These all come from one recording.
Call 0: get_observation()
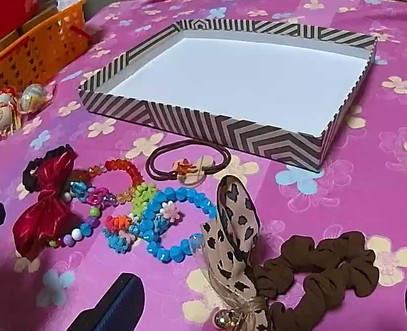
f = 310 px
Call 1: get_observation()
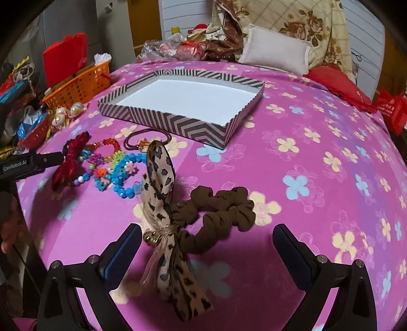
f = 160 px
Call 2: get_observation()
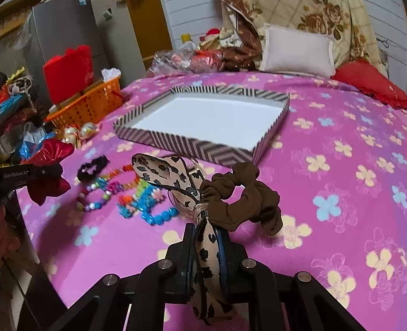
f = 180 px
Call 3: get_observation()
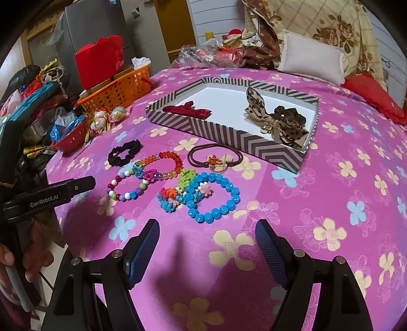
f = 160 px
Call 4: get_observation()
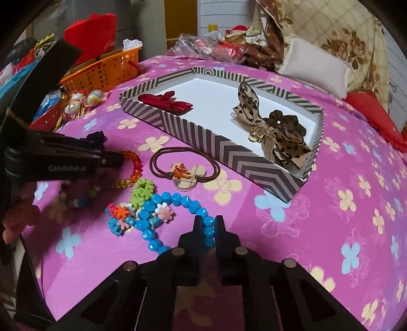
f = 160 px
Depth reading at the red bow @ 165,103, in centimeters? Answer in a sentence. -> The red bow @ 165,103 is at a depth of 21.4 centimetres.
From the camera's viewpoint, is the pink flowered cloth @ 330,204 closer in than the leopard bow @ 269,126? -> yes
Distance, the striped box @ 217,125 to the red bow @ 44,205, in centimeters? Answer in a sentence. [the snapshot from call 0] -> The red bow @ 44,205 lies at a distance from the striped box @ 217,125 of about 17.6 centimetres.
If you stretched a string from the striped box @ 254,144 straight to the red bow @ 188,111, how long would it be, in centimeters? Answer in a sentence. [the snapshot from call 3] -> The estimated distance from the red bow @ 188,111 to the striped box @ 254,144 is 16.1 centimetres.
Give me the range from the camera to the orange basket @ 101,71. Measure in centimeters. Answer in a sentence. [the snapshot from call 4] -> The camera is separated from the orange basket @ 101,71 by 32.2 centimetres.
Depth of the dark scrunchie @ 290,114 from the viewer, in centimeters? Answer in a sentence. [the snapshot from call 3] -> The distance from the camera to the dark scrunchie @ 290,114 is 22.0 centimetres.
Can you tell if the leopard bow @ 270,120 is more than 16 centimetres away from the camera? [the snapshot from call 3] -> yes
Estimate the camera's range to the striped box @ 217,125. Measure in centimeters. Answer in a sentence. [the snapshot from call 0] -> The striped box @ 217,125 appears at a camera distance of 26.5 centimetres.
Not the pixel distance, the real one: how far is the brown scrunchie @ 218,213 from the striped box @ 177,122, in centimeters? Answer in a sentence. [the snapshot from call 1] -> As the crow flies, the brown scrunchie @ 218,213 to the striped box @ 177,122 is 13.7 centimetres.
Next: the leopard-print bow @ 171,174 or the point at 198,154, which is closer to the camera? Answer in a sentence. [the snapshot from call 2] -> Between the leopard-print bow @ 171,174 and the point at 198,154, the one closer to the camera is the leopard-print bow @ 171,174.
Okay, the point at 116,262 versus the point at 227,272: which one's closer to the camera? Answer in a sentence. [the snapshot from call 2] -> The point at 116,262 and the point at 227,272 differ in depth, and the closer of them is the point at 227,272.
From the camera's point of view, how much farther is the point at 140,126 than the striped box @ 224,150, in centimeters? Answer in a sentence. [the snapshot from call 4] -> The camera's distance to the point at 140,126 is greater than its distance to the striped box @ 224,150 by 7.5 centimetres.
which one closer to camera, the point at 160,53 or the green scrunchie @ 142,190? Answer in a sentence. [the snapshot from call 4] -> Of the two, the point at 160,53 and the green scrunchie @ 142,190, the one nearest the camera is the green scrunchie @ 142,190.
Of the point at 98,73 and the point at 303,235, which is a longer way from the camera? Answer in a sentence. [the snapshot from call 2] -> Of the point at 98,73 and the point at 303,235, the more remote from the camera is the point at 98,73.
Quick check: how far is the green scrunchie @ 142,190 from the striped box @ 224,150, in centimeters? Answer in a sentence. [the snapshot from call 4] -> The real-world distance between the green scrunchie @ 142,190 and the striped box @ 224,150 is approximately 8.8 centimetres.
